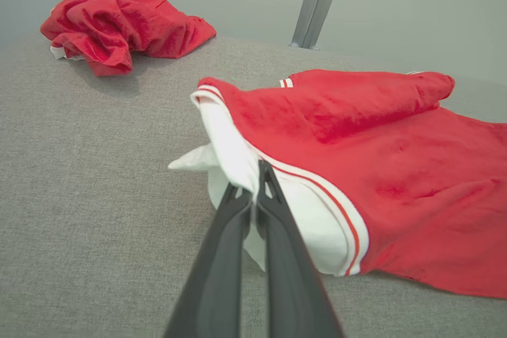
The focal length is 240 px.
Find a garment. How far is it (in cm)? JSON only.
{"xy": [106, 23], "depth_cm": 24.2}
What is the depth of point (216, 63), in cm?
33.7
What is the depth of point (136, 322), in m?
0.158
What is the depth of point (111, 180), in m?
0.208
